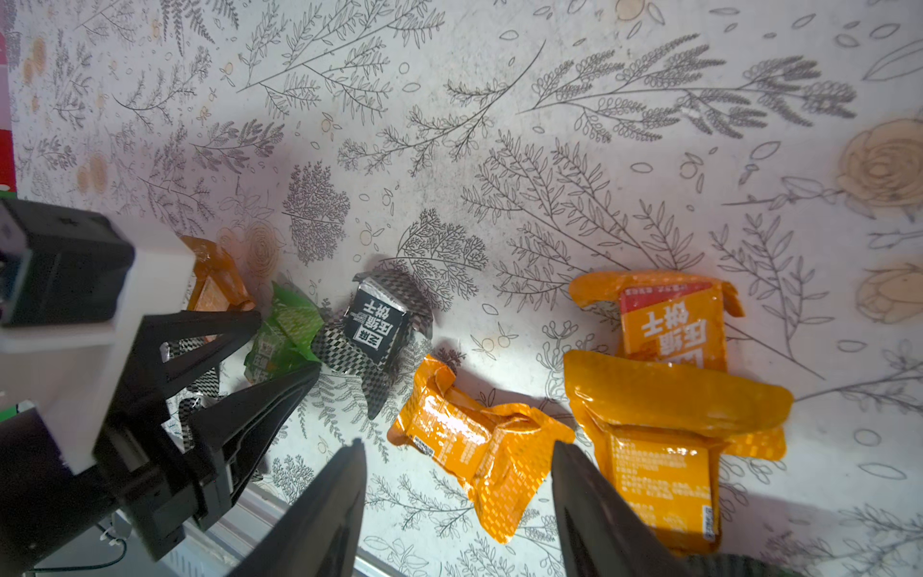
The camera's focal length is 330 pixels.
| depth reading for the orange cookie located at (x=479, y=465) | 16 centimetres |
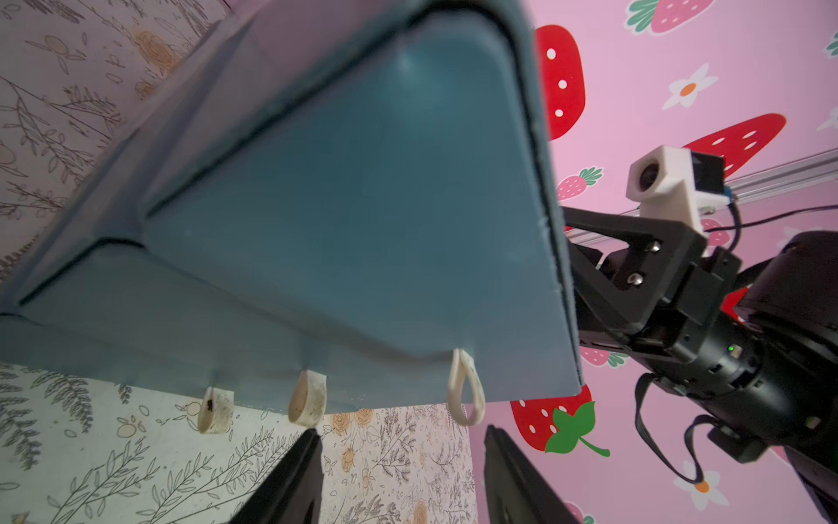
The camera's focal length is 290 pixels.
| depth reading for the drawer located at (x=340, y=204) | 5 centimetres |
